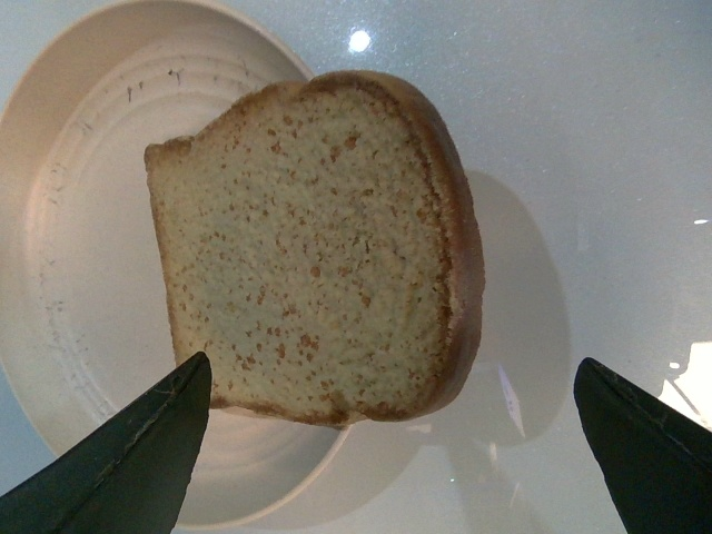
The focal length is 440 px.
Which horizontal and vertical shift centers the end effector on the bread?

left 0.7 in, up 0.4 in

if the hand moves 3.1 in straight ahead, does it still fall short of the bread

no

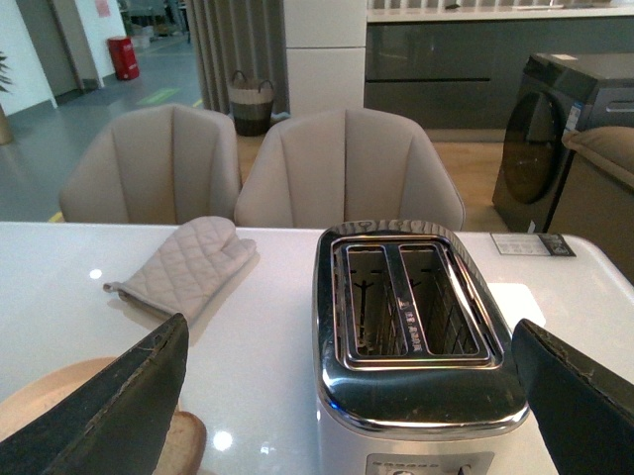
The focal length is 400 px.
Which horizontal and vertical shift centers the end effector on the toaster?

right 2.4 in, down 5.7 in

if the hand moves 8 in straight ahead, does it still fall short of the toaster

no

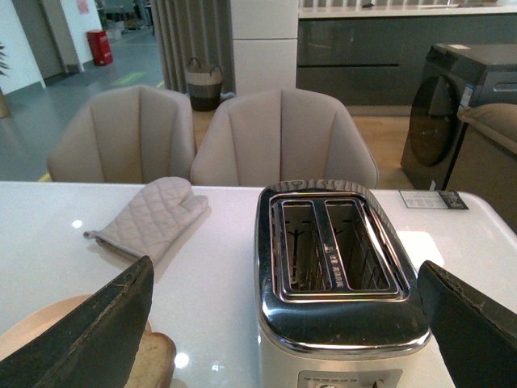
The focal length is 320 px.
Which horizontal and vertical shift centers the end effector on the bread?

left 4.9 in, down 10.7 in

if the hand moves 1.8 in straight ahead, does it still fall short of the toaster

yes

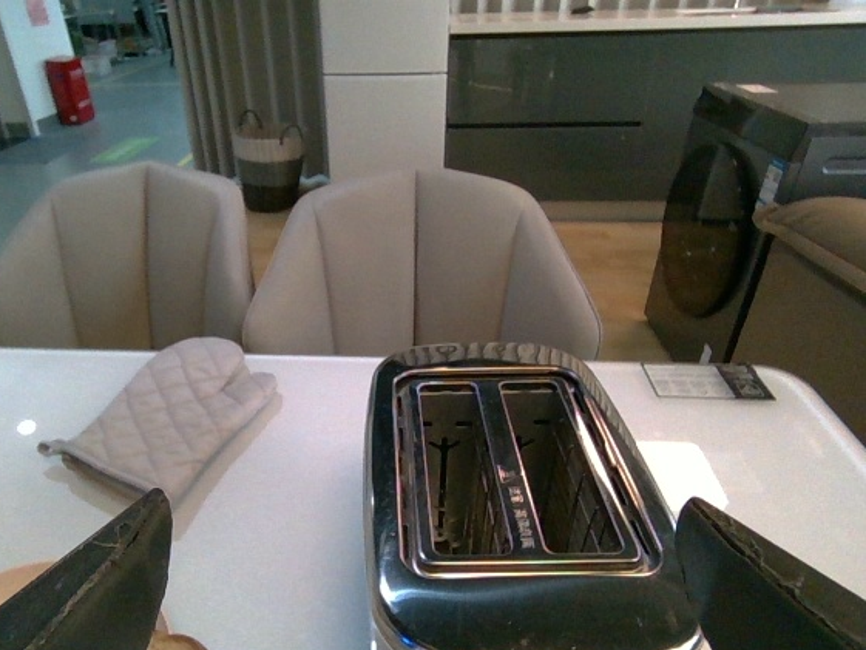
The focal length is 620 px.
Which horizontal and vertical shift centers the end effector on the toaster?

right 2.3 in, down 5.7 in

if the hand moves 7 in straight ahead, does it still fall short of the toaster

no

